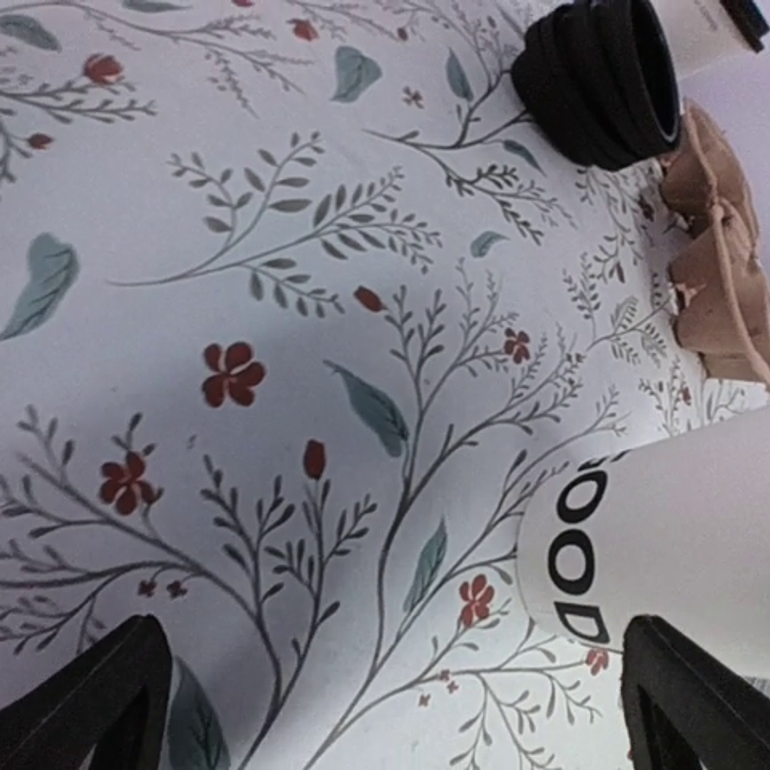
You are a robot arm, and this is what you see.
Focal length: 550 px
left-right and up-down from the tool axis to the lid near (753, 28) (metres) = right: 0.236 and up: 0.185
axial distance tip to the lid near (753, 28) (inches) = 10.6
